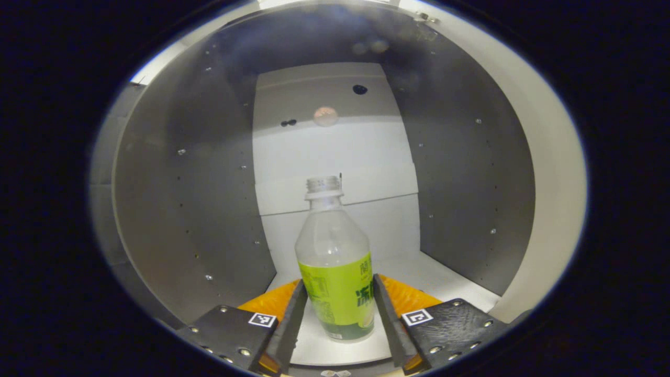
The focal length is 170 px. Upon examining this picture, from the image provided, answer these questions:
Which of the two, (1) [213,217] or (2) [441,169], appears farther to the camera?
(2) [441,169]

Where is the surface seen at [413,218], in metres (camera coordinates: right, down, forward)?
(0.200, 0.082, 0.390)

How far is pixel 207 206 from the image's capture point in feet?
0.54

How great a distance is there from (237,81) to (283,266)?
0.51m

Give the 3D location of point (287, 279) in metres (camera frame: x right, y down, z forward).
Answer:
(-0.114, 0.241, 0.336)

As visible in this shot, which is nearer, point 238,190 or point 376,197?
point 238,190

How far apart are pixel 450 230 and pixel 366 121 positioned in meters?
0.34

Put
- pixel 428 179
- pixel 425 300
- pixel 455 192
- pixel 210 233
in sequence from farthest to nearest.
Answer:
pixel 428 179, pixel 455 192, pixel 210 233, pixel 425 300

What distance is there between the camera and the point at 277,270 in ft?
1.22

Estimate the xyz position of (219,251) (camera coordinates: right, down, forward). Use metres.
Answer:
(-0.154, 0.092, 0.170)

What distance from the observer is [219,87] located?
0.17 metres

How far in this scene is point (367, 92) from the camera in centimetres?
37.7

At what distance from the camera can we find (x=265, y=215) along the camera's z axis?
1.209 ft

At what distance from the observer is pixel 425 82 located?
23.7cm

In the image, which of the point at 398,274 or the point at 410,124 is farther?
the point at 410,124

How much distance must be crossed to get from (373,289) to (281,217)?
300mm

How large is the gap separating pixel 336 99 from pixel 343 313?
0.47 meters

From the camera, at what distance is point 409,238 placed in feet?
1.28

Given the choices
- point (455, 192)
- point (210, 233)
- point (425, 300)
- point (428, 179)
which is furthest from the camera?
point (428, 179)

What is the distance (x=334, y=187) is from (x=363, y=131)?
0.992 ft

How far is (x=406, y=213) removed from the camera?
38.9 cm

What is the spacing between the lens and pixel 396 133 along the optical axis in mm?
384

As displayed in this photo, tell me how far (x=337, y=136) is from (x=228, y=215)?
11.74 inches
